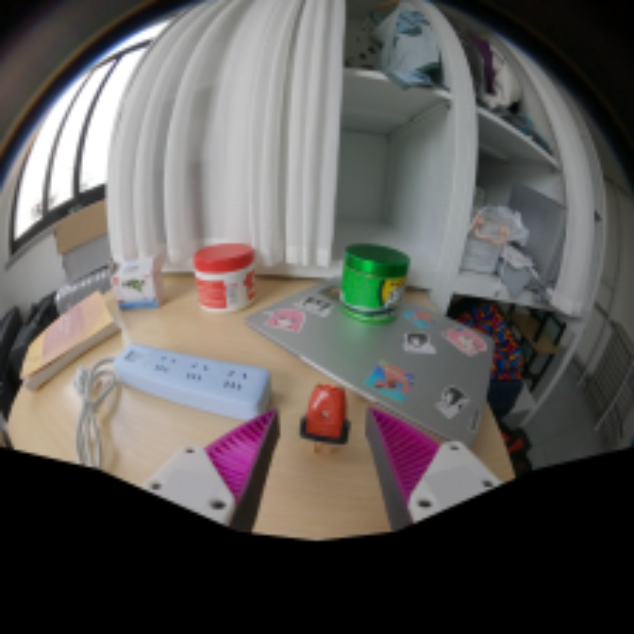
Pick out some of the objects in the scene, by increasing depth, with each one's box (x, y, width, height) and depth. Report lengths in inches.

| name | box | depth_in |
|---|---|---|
| light blue power strip | [113, 345, 159, 74] | 7.9 |
| silver laptop | [246, 280, 246, 167] | 10.1 |
| green jar | [340, 243, 70, 80] | 11.8 |
| white jar with red lid | [192, 243, 63, 68] | 12.9 |
| cardboard box | [110, 255, 54, 54] | 13.5 |
| clear plastic bag | [490, 207, 39, 39] | 16.6 |

